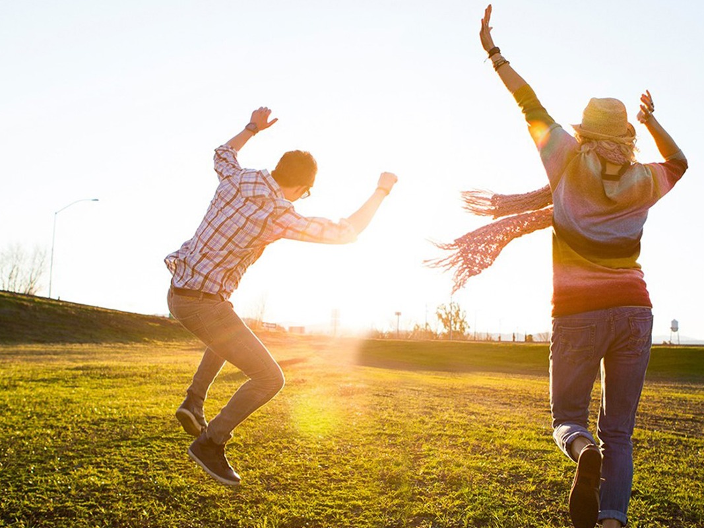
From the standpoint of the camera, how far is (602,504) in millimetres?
3499

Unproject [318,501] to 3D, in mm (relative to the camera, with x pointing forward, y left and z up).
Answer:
(5340, 306, -2171)

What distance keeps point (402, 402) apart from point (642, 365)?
31.6 ft

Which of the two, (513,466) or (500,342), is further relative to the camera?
(500,342)

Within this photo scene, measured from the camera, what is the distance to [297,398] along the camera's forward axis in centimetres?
1248

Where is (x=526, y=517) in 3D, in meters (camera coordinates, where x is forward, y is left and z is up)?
(4.96, -1.50, -2.17)

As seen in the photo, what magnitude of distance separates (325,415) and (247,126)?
657 centimetres

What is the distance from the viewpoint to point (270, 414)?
393 inches

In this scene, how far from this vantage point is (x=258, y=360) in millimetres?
4492

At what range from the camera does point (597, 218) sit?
3399mm

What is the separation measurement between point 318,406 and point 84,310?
153 feet

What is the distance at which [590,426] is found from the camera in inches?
394

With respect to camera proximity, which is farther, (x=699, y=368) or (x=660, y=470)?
(x=699, y=368)

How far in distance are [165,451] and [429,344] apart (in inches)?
1747

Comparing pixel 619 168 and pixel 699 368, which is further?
pixel 699 368

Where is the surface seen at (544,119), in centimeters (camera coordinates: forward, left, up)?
(361, -120, 90)

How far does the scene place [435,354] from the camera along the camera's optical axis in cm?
4483

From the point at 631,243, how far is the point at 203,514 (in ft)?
13.3

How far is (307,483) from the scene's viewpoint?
19.4ft

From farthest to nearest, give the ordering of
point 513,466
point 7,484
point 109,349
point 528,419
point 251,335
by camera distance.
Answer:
point 109,349 > point 528,419 > point 513,466 > point 7,484 > point 251,335

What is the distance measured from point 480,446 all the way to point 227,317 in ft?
16.3

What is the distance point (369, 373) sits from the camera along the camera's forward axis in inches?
913

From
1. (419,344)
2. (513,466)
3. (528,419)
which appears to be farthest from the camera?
(419,344)
